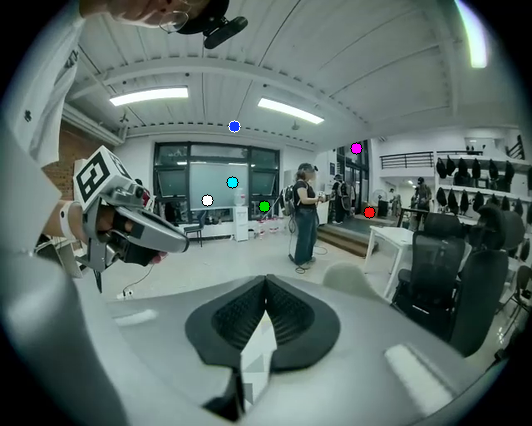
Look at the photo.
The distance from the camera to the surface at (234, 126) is 272 centimetres.
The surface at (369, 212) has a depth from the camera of 520 centimetres.
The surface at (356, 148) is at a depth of 501 centimetres.
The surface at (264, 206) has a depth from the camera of 395 centimetres.
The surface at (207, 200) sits 323 centimetres from the camera.
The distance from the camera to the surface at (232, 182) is 343 centimetres.
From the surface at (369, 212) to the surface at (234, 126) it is 674 centimetres.
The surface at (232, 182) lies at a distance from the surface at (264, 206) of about 120 centimetres.
